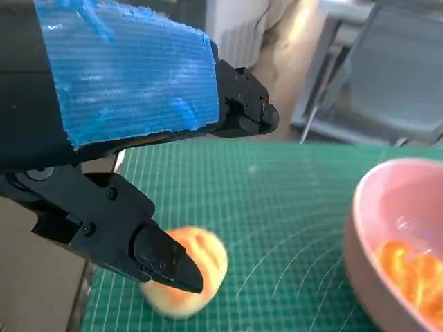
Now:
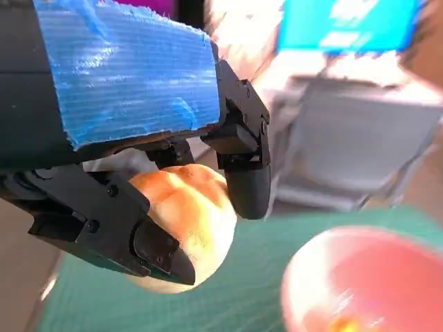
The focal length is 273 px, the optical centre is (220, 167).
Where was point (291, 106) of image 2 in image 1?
[351, 25]
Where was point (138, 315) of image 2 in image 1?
[194, 215]
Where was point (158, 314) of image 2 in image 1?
[212, 216]
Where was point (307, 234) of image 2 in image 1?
[358, 163]
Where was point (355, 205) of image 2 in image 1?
[395, 146]
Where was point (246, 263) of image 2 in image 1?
[294, 182]
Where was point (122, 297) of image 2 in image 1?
[178, 198]
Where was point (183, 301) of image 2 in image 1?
[235, 208]
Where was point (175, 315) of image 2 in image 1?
[228, 218]
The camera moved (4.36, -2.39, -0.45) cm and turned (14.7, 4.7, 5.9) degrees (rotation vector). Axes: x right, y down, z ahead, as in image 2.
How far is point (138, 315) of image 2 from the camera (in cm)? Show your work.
Same point in image 1: (194, 215)
Lens distortion: small
Corrected for the turn = (194, 215) rotated by (-14.7, -4.7, -5.9) degrees = (177, 297)
Shift in x = 177 − 138 = 39 px
Pixels from centre = 177 − 220 = -43 px
Depth = (focal length × move right − pixels from centre × move ahead) / shift = (273 × 4.36 − (-43) × (-0.45)) / 39 = (1190.28 − 19.35) / 39 = 1170.93 / 39 = 30.0 cm
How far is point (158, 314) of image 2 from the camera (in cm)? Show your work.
Same point in image 1: (212, 216)
Lens distortion: small
Corrected for the turn = (212, 216) rotated by (-14.7, -4.7, -5.9) degrees = (197, 296)
Shift in x = 197 − 158 = 39 px
Pixels from centre = 197 − 220 = -23 px
Depth = (focal length × move right − pixels from centre × move ahead) / shift = (273 × 4.36 − (-23) × (-0.45)) / 39 = (1190.28 − 10.35) / 39 = 1179.93 / 39 = 30.3 cm
